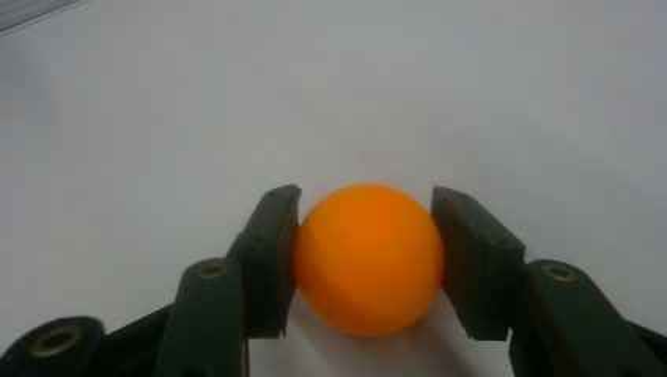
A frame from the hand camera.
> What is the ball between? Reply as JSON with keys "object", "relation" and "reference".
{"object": "orange ball", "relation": "between", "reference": "gripper fingers"}
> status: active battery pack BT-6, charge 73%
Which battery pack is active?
BT-6
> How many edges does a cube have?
12 edges
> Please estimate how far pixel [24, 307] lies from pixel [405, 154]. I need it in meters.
Around 0.147 meters, point to point.
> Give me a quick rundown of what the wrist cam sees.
Two dark gripper fingers come in from the bottom of the view, with a plain orange ball between them. The background is a mostly bare, whitish-grey surface, with a bit of a striped edge in the top left corner.
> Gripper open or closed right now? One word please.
Closed
